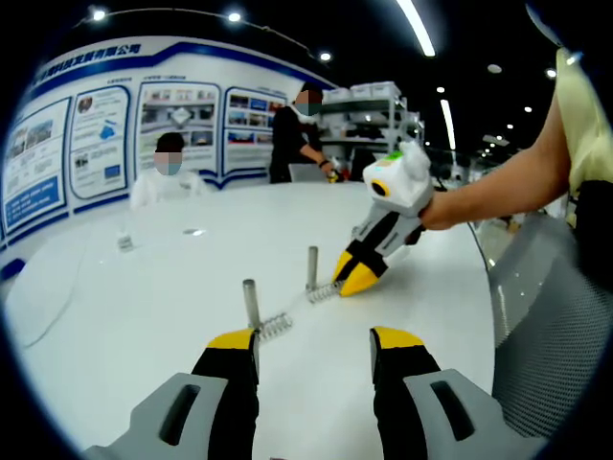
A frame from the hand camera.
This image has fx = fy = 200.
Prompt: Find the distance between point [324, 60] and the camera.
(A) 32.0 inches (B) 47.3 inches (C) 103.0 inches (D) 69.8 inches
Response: (C) 103.0 inches

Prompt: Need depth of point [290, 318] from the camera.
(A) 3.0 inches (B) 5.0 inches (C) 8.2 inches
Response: (C) 8.2 inches

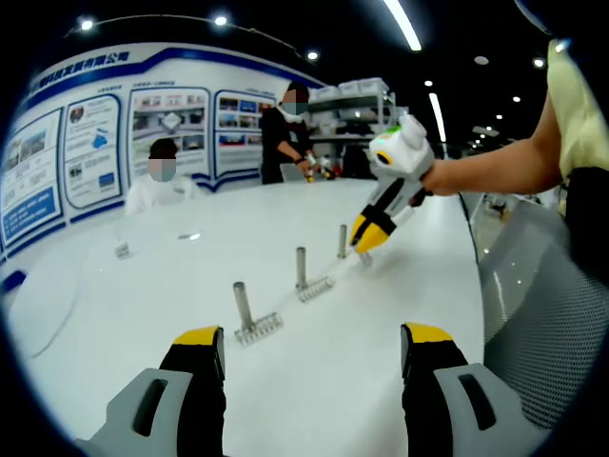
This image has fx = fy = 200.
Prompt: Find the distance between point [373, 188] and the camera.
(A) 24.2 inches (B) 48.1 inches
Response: (B) 48.1 inches

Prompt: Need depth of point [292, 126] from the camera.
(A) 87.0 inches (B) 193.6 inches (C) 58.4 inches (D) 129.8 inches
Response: (C) 58.4 inches

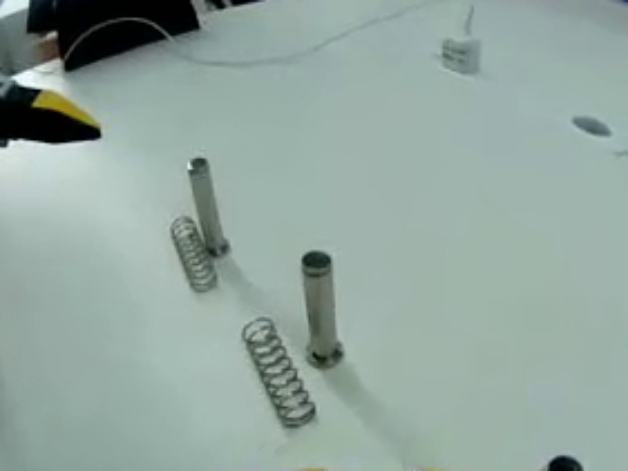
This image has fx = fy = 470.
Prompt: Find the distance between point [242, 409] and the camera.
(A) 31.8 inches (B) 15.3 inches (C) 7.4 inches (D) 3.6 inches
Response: (C) 7.4 inches

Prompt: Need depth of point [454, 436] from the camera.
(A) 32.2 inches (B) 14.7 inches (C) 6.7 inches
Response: (C) 6.7 inches

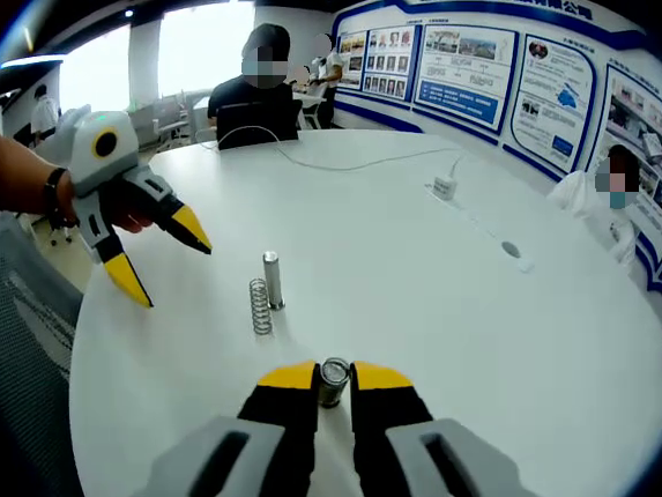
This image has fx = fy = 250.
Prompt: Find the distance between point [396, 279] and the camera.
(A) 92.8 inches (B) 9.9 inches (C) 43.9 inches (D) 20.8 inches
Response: (B) 9.9 inches

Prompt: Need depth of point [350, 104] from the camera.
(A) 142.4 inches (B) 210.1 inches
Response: (A) 142.4 inches

